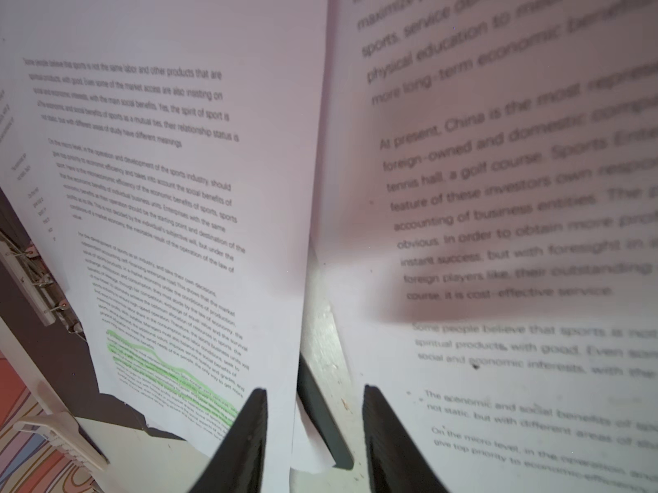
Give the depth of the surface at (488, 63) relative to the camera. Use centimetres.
7.4 centimetres.
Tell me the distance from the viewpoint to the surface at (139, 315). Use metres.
0.197 metres.
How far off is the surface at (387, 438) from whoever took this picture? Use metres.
0.070 metres.
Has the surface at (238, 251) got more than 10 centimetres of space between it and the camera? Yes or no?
Yes.
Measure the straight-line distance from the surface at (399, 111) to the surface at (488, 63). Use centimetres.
2.4 centimetres.
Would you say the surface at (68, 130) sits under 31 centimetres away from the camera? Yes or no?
Yes.
